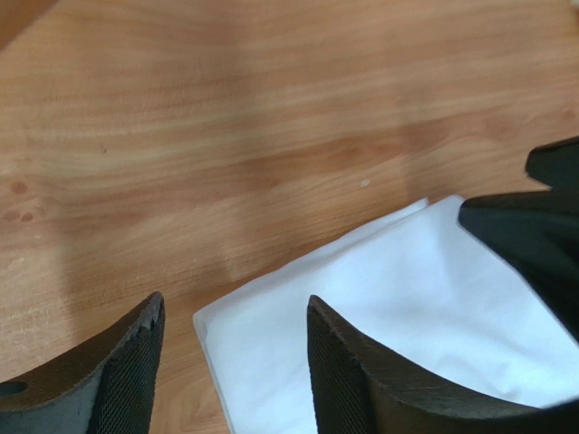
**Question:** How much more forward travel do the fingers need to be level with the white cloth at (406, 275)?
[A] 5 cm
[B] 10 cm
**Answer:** A

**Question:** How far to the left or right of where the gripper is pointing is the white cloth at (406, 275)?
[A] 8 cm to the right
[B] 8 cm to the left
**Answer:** A

